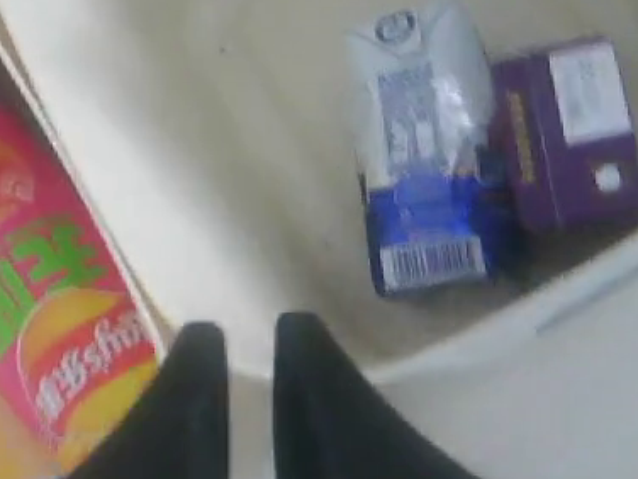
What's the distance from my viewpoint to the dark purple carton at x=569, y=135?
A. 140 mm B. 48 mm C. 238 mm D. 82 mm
C
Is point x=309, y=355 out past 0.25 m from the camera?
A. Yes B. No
B
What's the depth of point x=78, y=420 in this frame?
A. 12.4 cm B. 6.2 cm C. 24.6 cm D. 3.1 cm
C
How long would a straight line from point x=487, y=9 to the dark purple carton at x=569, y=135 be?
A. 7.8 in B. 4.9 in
B
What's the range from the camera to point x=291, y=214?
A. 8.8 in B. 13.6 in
B
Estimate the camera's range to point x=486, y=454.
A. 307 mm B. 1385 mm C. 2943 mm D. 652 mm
A
